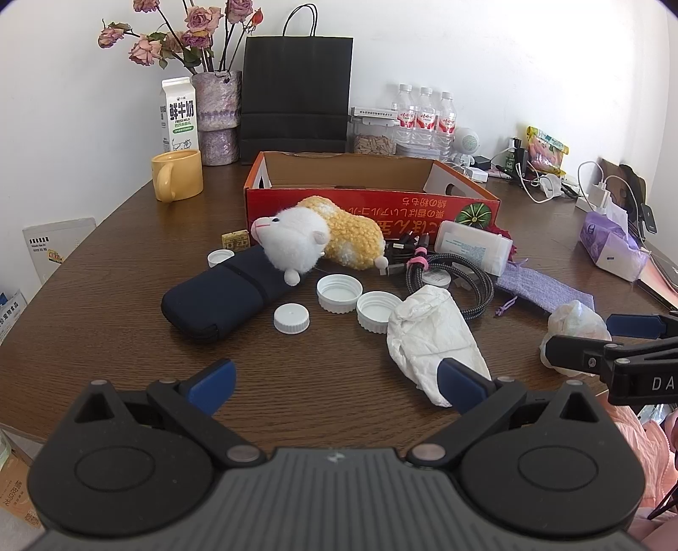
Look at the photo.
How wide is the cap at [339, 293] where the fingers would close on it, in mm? 40 millimeters
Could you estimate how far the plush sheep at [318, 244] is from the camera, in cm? 26 centimeters
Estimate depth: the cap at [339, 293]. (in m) 0.28 meters
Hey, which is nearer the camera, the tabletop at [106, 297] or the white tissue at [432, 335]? the white tissue
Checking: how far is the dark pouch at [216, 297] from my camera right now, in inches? 10 inches
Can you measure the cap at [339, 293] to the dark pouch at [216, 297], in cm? 11 centimeters
